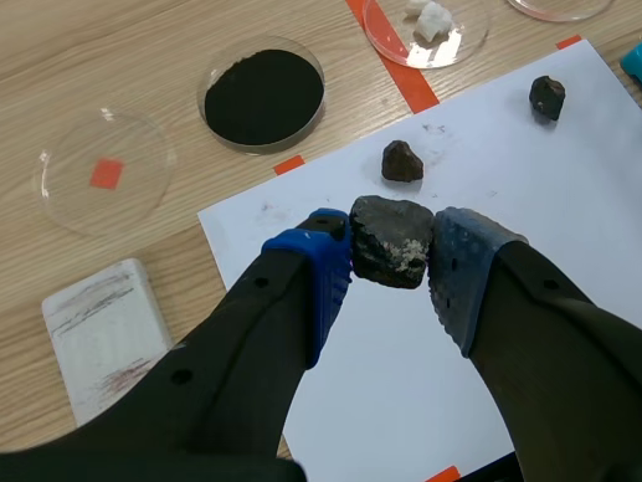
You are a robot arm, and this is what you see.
What's the z-distance of the point at (411, 472) from the camera?

262 millimeters.

How far away does the mineral at (391, 241) sit from the point where this was shot? Answer 'N/A' if you can't see it.

135 millimeters.

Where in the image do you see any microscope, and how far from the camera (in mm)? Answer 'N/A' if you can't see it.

N/A

Depth check: is the point at (255, 421) in front of the point at (491, 185) from the camera's point of view? Answer yes or no.

Yes.

